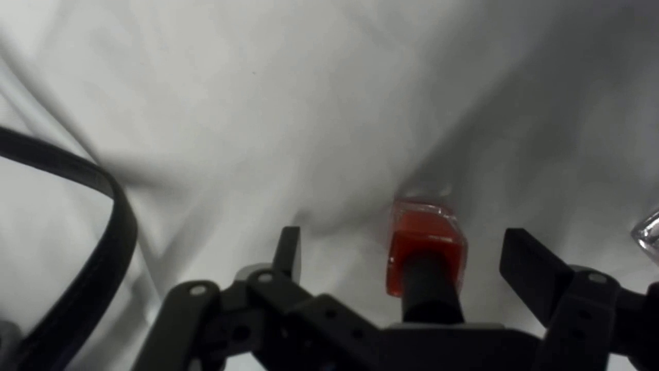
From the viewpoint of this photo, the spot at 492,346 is 0.089 m away.
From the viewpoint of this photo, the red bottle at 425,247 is 0.147 m away.
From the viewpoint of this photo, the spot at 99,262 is 0.138 m away.
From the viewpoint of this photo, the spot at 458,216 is 0.175 m away.
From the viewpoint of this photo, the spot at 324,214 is 0.180 m away.
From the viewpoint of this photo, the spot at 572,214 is 0.171 m away.
